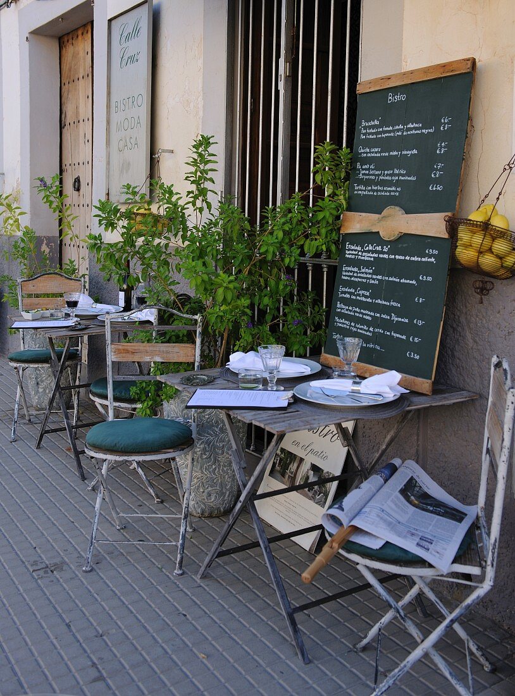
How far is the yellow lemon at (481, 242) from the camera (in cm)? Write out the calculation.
Opposite edges: (470, 241), (492, 241)
True span ≈ 8.7 cm
Span in pixels = 492 - 470 = 22 px
Focal length ≈ 720 px
Depth = focal length * true span / span in pixels = 720 * 8.7 / 22 = 284.7 cm
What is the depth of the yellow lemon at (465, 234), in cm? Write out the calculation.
Opposite edges: (465, 225), (465, 247)
True span ≈ 8.7 cm
Span in pixels = 247 - 225 = 22 px
Depth = focal length * true span / span in pixels = 720 * 8.7 / 22 = 284.7 cm
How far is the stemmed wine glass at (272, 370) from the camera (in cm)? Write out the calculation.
Opposite edges: (272, 344), (270, 390)
True span ≈ 19.5 cm
Span in pixels = sqrt((272 - 270)^2 + (390 - 344)^2) = 46 px
Depth = focal length * true span / span in pixels = 720 * 19.5 / 46 = 305.2 cm
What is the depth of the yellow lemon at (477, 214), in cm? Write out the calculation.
Opposite edges: (468, 216), (487, 217)
True span ≈ 7.6 cm
Span in pixels = sqrt((487 - 468)^2 + (217 - 216)^2) = 19 px
Depth = focal length * true span / span in pixels = 720 * 7.6 / 19 = 288.0 cm
